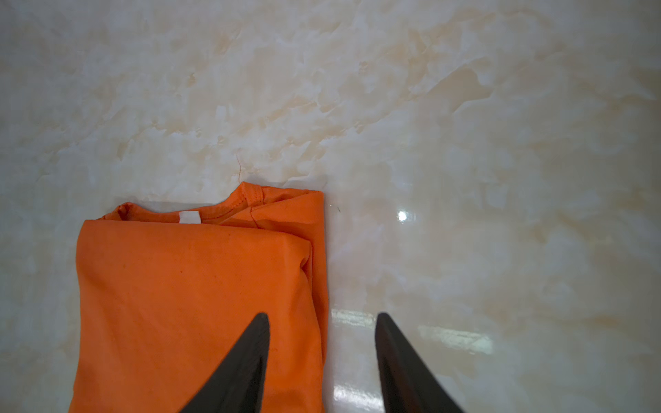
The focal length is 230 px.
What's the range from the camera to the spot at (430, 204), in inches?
Approx. 7.1 in.
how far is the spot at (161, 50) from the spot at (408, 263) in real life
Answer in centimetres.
Approx. 34.8 cm.
